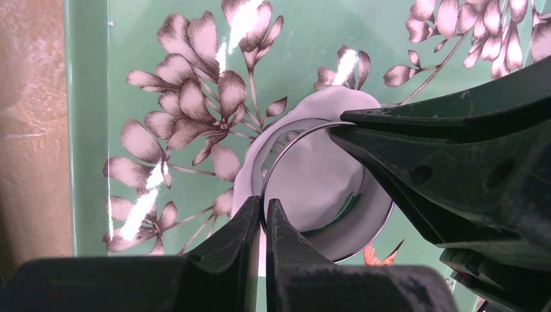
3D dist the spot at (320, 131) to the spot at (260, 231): 0.071 m
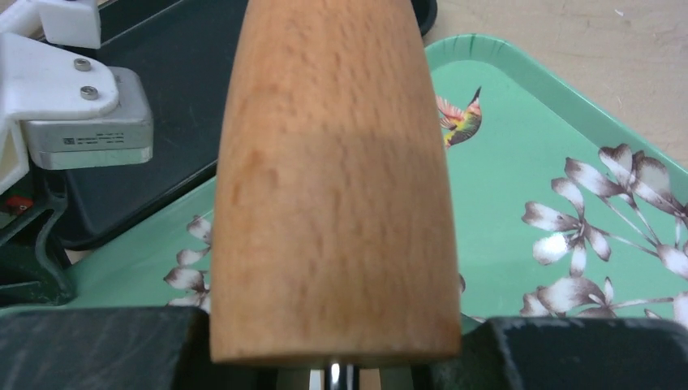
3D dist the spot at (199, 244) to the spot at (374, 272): 0.208 m
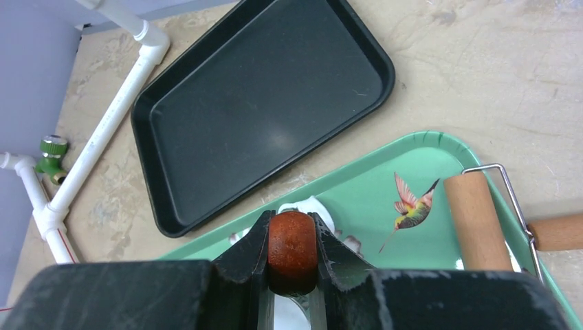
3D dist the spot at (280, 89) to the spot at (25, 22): 0.603 m
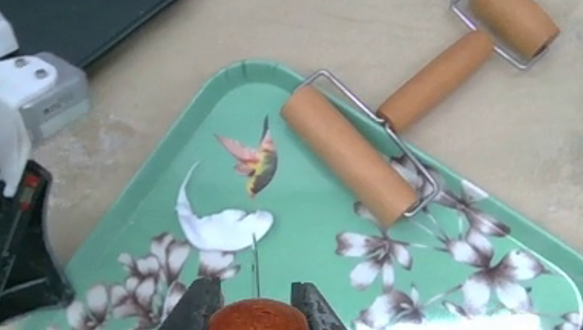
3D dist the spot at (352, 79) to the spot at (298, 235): 0.119 m
